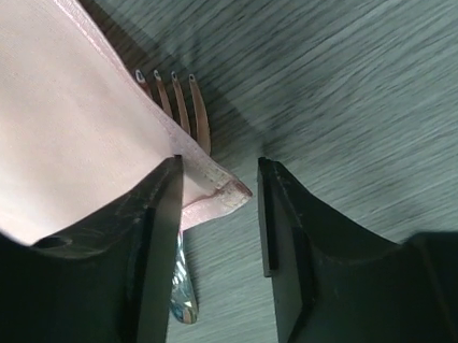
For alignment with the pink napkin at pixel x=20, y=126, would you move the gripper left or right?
Left
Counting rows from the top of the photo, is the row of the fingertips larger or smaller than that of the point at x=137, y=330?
Smaller
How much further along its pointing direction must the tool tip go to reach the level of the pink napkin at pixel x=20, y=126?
About 0.8 inches
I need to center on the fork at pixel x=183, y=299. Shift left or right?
Left
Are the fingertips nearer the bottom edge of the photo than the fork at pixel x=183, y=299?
No
